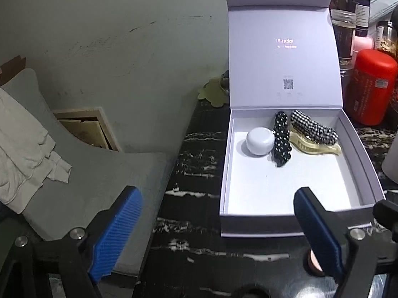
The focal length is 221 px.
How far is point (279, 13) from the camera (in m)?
0.402
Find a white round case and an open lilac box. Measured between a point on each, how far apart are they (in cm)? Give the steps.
White round case: pixel (261, 141), depth ≈ 36.6 cm
Open lilac box: pixel (365, 162), depth ≈ 28.2 cm
Difference across the image ≈ 15.9 cm
Depth difference = 36.6 - 28.2 = 8.4 cm
Straight-line distance = √(difference across the image² + depth difference²) = √(15.9² + 8.4²) = 18.0 cm
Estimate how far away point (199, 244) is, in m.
0.266
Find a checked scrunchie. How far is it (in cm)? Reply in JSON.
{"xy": [314, 128], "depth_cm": 35.3}
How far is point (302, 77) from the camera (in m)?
0.391
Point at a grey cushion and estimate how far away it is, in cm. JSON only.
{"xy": [60, 143], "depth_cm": 68.8}
